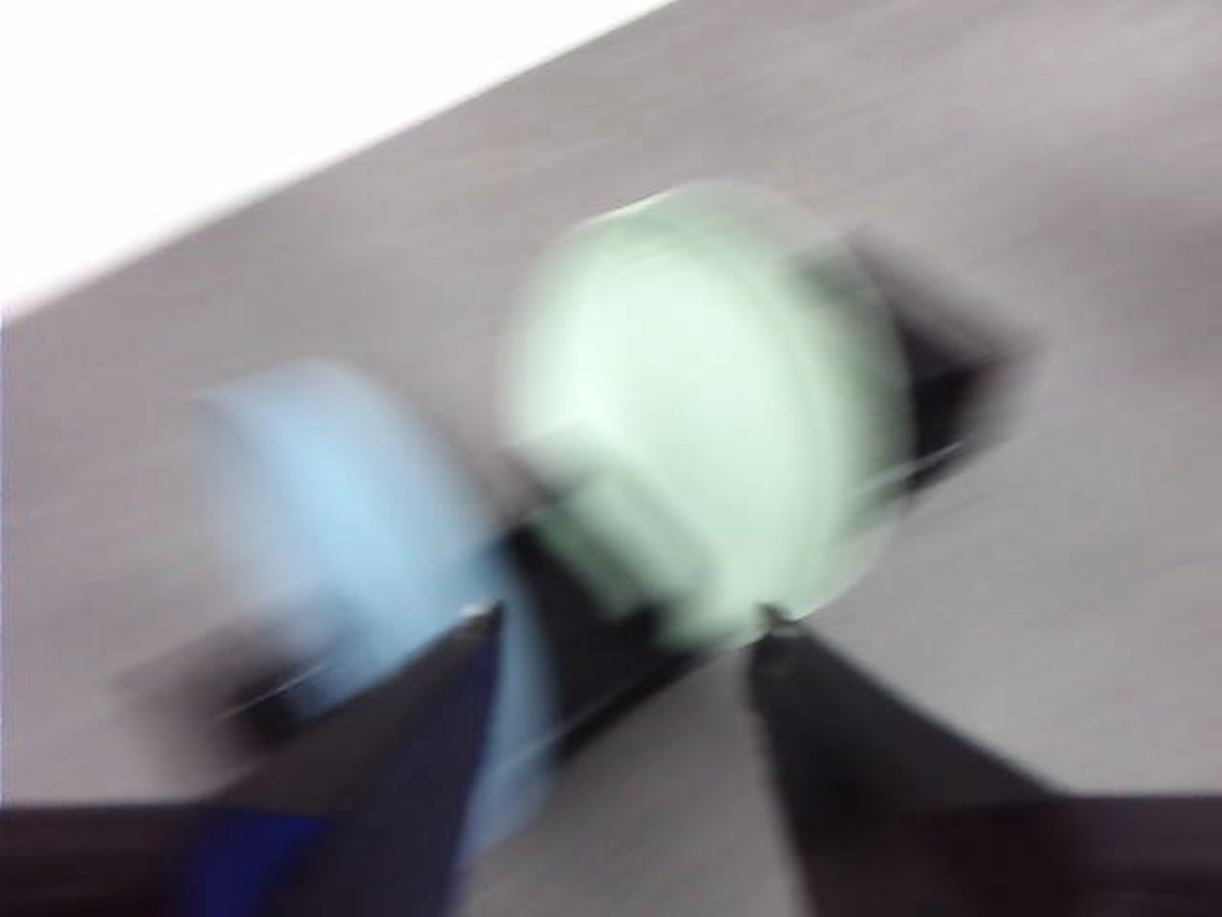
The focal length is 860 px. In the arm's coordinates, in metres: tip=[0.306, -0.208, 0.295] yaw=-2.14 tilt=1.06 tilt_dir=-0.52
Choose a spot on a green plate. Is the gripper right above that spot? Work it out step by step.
Green plate: at (705, 400)
Spot straight below the gripper: below the image
Offset right in the image ~ 0.021 m
Offset up in the image ~ 0.221 m
Image right, in the arm's axes = (cos(yaw), sin(yaw)) = (cos(-2.14), sin(-2.14)) = (-0.539, -0.842)
Image up, in the arm's axes = (-sin(yaw), cos(yaw)) = (0.842, -0.539)
Move = offset right * image right + offset up * image up = 0.021 * (-0.539, -0.842) + 0.221 * (0.842, -0.539) = (0.175, -0.137) m
Goal = tip + move = (0.306, -0.208) + (0.175, -0.137) = (0.481, -0.345) m
Length of the move = sqrt(0.175**2 + (-0.137)**2) = 0.222 m
Lined up (within 0.02 m)? 0.222 >= 0.02, so no
